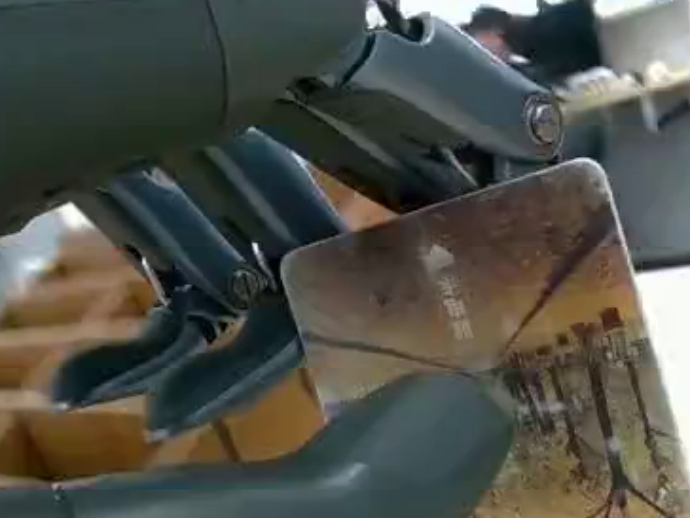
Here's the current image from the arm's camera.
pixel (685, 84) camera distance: 2.23 m
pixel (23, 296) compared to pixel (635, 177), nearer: pixel (23, 296)
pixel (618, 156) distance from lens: 2.41 m
